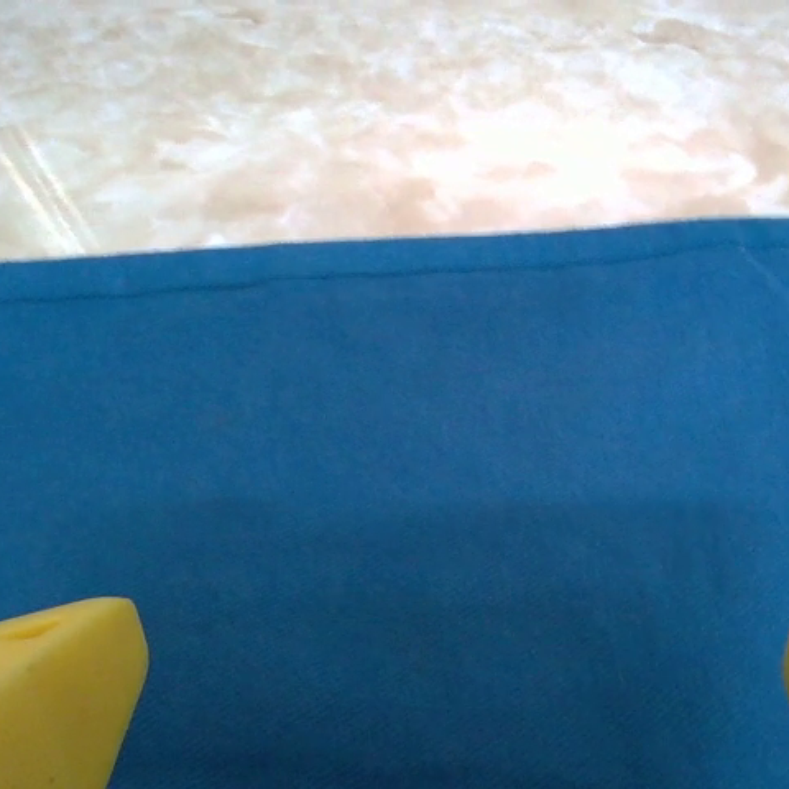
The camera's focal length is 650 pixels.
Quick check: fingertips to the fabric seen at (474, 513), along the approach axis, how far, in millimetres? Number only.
61
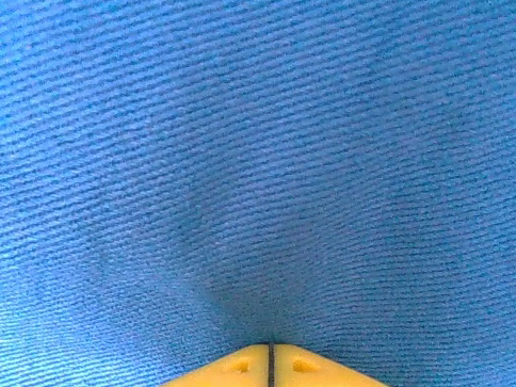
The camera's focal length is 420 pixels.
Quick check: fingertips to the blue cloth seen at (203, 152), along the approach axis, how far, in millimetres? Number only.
6
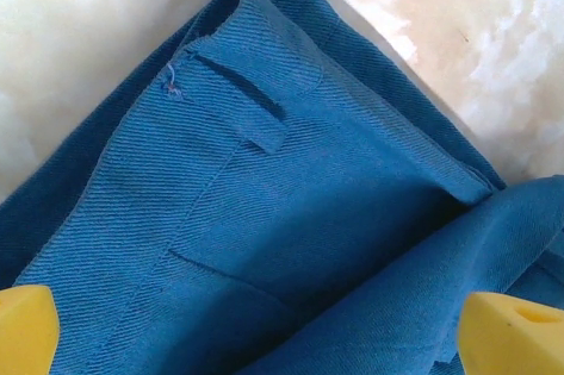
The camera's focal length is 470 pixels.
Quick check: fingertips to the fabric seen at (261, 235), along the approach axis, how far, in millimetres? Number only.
89
